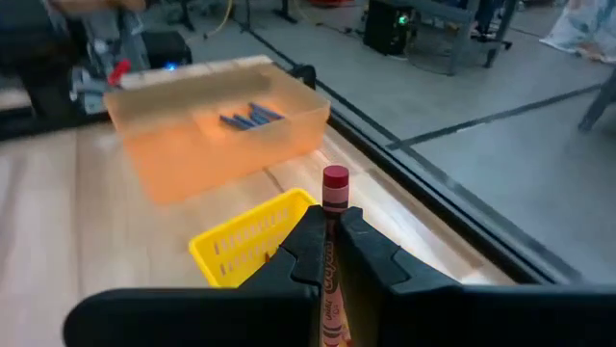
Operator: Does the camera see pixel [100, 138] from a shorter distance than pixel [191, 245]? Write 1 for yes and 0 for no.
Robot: 0
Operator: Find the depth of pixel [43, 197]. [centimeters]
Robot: 35.0
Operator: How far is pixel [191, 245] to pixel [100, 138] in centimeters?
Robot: 31.1
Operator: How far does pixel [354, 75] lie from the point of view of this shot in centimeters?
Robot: 285.1
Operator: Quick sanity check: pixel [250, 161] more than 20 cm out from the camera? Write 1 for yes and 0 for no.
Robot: 1
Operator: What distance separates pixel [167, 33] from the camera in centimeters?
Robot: 198.8
